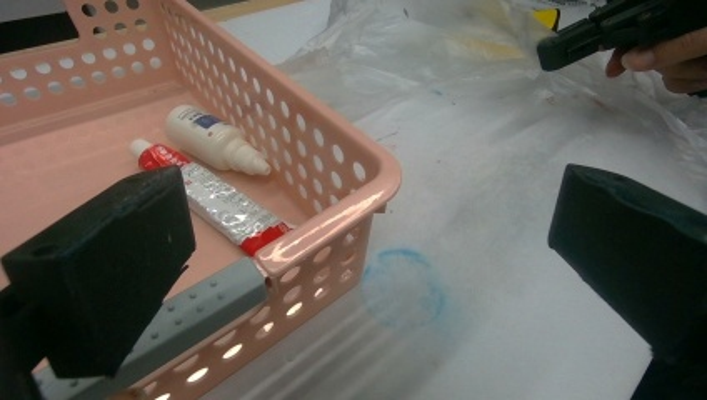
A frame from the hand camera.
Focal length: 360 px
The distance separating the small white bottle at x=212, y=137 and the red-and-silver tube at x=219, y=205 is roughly 49 millimetres.
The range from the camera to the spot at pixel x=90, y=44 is 275 millimetres.
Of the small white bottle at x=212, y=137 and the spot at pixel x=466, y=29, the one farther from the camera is the spot at pixel x=466, y=29.
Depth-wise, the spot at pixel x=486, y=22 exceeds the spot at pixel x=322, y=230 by 292 millimetres.
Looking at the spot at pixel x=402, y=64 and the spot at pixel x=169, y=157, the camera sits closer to the spot at pixel x=169, y=157.
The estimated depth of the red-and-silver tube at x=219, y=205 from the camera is 213 millimetres.
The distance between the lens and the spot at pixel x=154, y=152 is 231 millimetres.
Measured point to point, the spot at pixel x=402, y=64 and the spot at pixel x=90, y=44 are 266 millimetres apart.
